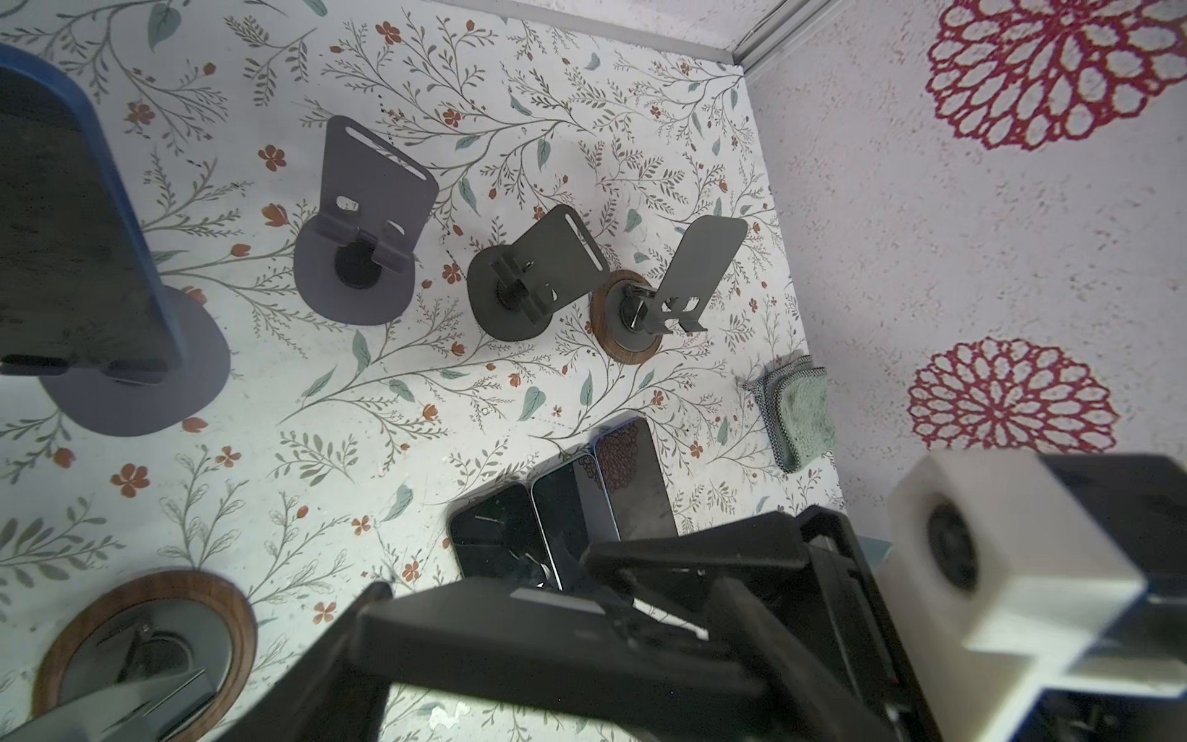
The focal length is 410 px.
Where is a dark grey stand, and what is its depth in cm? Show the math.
Location: (714, 233)
Opposite edges: (601, 343), (739, 248)
Size in the image = √((739 − 601)² + (343 − 248)²) = 168 px
Real size ≈ 14.1 cm
Depth = focal length × real size ÷ size in the image = 410 × 14.1 ÷ 168 = 34.4 cm
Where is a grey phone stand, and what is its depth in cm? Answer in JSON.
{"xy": [340, 292], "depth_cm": 29.6}
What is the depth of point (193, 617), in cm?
24.0
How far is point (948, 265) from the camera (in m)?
0.502
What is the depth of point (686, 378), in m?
0.448
